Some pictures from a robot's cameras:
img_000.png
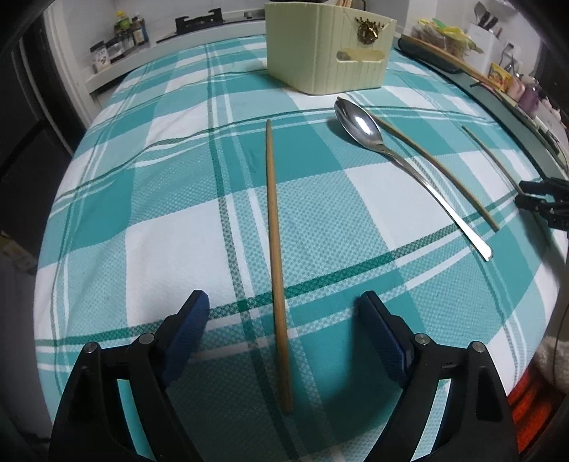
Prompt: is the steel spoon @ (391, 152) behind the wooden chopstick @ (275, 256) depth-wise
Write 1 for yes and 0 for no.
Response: 1

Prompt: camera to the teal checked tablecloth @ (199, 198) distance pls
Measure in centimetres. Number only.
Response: 15.2

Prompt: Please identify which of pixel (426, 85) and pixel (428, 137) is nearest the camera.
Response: pixel (428, 137)

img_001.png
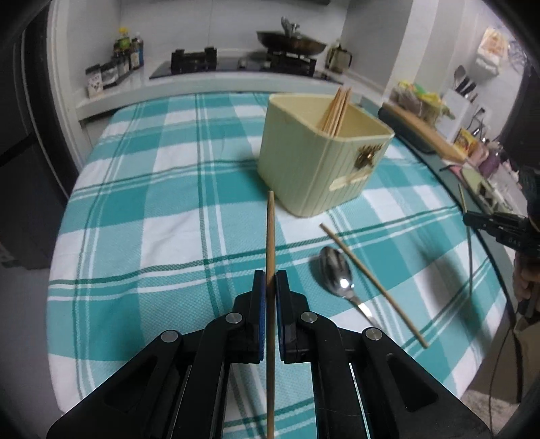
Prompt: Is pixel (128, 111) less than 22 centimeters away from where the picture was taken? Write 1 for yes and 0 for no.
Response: 0

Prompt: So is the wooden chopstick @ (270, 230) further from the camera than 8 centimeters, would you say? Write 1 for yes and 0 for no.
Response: 1

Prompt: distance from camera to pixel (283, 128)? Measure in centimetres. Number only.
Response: 22.5

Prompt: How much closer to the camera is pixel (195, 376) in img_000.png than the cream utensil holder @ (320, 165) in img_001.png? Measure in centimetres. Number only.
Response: 11.6

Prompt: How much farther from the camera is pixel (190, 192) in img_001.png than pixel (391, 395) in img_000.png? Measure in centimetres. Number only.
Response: 19.0

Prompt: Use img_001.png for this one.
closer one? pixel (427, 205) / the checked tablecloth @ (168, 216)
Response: checked tablecloth @ (168, 216)

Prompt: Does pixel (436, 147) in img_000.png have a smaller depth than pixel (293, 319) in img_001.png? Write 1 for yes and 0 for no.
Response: 0

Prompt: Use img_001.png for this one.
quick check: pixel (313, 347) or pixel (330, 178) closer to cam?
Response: pixel (313, 347)

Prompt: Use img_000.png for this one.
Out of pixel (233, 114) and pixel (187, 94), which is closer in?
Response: pixel (233, 114)

